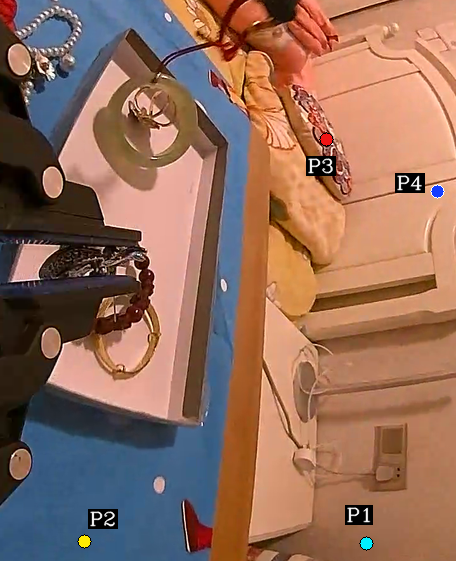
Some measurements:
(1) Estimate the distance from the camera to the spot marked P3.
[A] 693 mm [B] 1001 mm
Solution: B
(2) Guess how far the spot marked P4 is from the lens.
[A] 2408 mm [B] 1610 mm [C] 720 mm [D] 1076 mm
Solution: D
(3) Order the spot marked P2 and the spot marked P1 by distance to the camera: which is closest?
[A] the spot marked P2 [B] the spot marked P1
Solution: A
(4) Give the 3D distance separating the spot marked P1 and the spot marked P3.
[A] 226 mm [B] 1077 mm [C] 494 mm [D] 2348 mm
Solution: B
